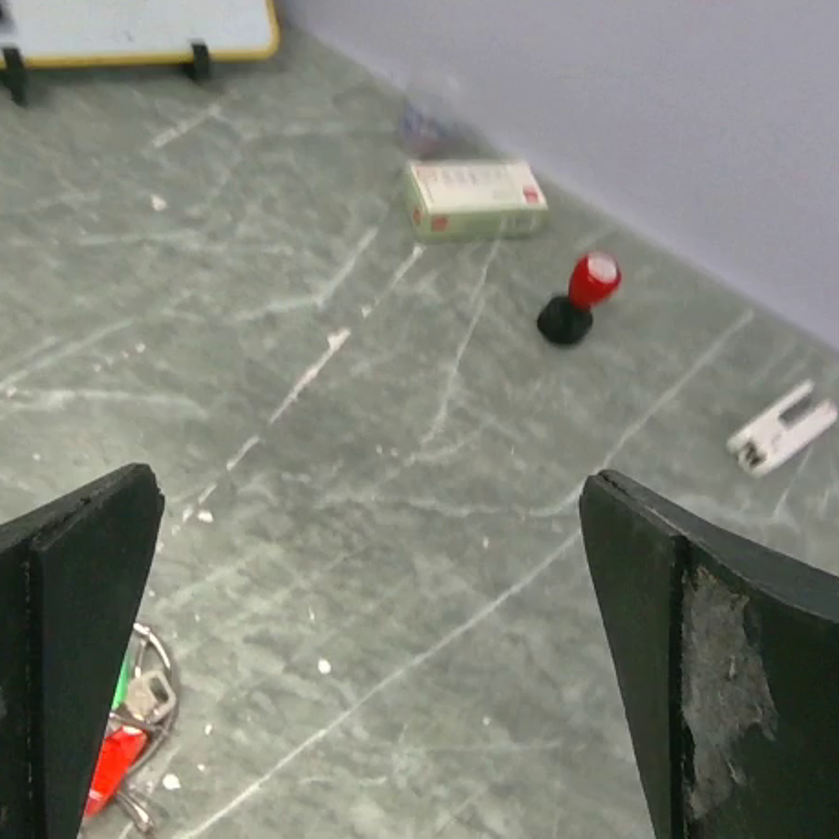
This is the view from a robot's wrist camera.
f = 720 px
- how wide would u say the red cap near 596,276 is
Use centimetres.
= 4.2
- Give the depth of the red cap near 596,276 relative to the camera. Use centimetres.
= 51.9
